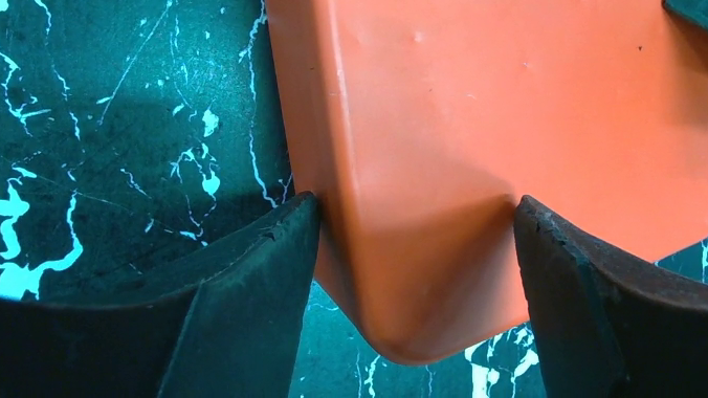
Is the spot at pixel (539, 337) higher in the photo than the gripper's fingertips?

no

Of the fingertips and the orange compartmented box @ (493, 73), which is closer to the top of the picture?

the orange compartmented box @ (493, 73)

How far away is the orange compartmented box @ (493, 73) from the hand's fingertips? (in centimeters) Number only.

4.9

